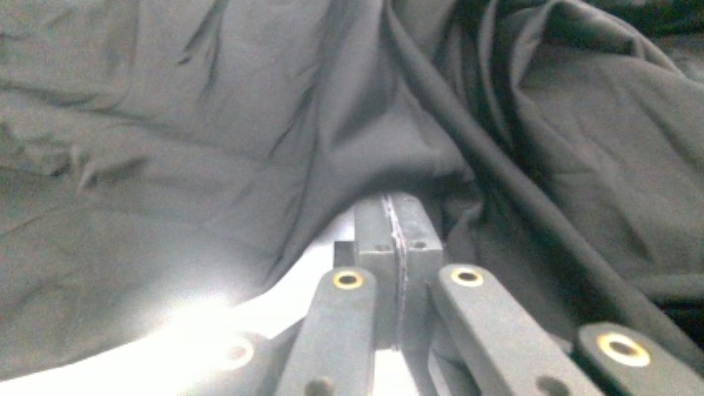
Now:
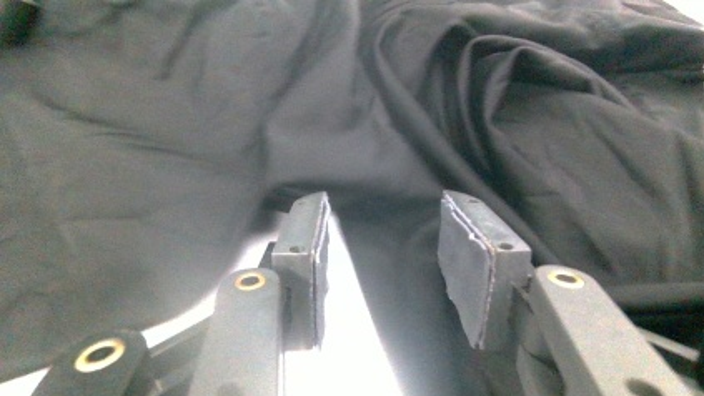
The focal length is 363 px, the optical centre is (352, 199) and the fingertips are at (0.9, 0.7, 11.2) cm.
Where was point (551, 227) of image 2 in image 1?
[584, 208]
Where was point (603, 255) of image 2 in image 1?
[641, 240]
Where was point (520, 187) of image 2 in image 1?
[549, 163]
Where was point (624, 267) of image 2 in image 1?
[665, 253]
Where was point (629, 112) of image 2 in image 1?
[677, 77]
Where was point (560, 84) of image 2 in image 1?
[598, 45]
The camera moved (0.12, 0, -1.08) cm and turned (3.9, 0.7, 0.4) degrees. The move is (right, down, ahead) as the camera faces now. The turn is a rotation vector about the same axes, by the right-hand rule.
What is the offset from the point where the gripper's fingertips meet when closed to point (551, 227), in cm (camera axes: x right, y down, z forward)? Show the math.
Same point in image 1: (584, 208)
Lens distortion: small
With the camera's turn undone = (584, 208) rotated by (-3.9, -0.7, -0.4) degrees = (579, 231)
Disparity in x = 579 − 551 = 28 px
Pixels from centre = 579 − 352 = 227 px
Depth = (focal length × move right − pixels from centre × move ahead) / disparity = (363 × 0.12 − 227 × (-1.08)) / 28 = (43.56 − (-245.16)) / 28 = 288.72 / 28 = 10.3 cm
Right of the camera = (x − centre x) × depth / focal length = (551 − 352) × 10.3 / 363 = 5.6 cm
Down from the camera = (y − centre y) × depth / focal length = (227 − 199) × 10.3 / 363 = 0.8 cm
From the fingertips = (right, down, depth) − fingertips = (5.6, 0.8, 10.3) − (0.9, 0.7, 11.2) = (4.7, 0.1, -0.9) cm
Between the fingers? maybe
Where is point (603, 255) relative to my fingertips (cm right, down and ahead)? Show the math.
Same point in image 1: (641, 240)
Lens distortion: small
With the camera's turn undone = (641, 240) rotated by (-3.9, -0.7, -0.4) degrees = (637, 263)
Disparity in x = 637 − 603 = 34 px
Pixels from centre = 637 − 352 = 285 px
Depth = (focal length × move right − pixels from centre × move ahead) / disparity = (363 × 0.12 − 285 × (-1.08)) / 34 = (43.56 − (-307.8)) / 34 = 351.36 / 34 = 10.3 cm
Right of the camera = (x − centre x) × depth / focal length = (603 − 352) × 10.3 / 363 = 7.1 cm
Down from the camera = (y − centre y) × depth / focal length = (255 − 199) × 10.3 / 363 = 1.6 cm
From the fingertips = (right, down, depth) − fingertips = (7.1, 1.6, 10.3) − (0.9, 0.7, 11.2) = (6.2, 0.9, -0.9) cm
Between the fingers? no
